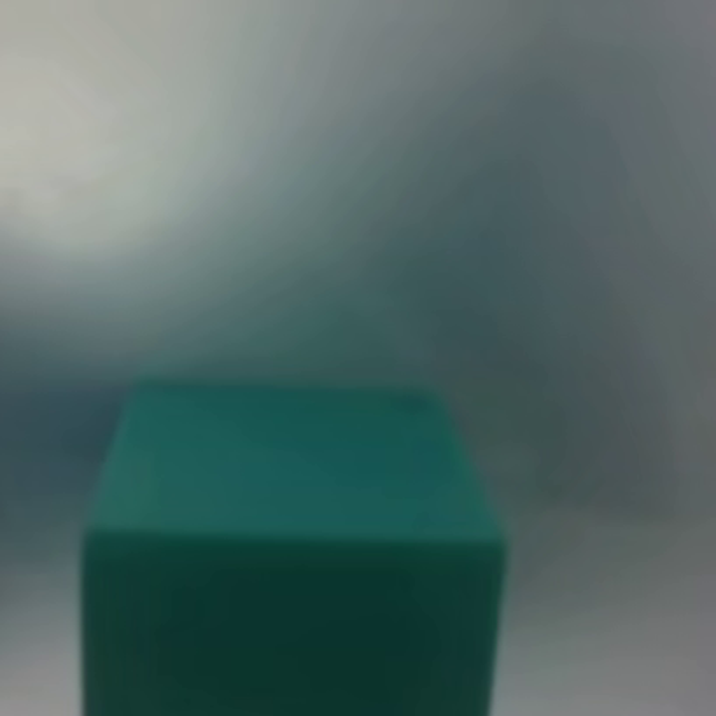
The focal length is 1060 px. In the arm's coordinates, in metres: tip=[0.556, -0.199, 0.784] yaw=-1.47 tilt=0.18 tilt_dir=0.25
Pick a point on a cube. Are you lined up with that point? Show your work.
Cube: pixel (291, 552)
Going straight down, the gripper lands at: (298, 589)
Offset right in the image ≈ -0.002 m
Offset up in the image ≈ 0.010 m
Image right, in the arm's axes = (cos(yaw), sin(yaw)) = (cos(-1.47), sin(-1.47)) = (0.101, -0.995)
Image up, in the arm's axes = (-sin(yaw), cos(yaw)) = (0.995, 0.101)
Move = offset right * image right + offset up * image up = -0.002 * (0.101, -0.995) + 0.010 * (0.995, 0.101) = (0.010, 0.003) m
Goal = tip + move = (0.556, -0.199) + (0.010, 0.003) = (0.566, -0.196) m
Length of the move = sqrt(0.010^2 + 0.003^2) = 0.010 m
Lined up (within 0.02 m)? 0.010 < 0.02, so yes
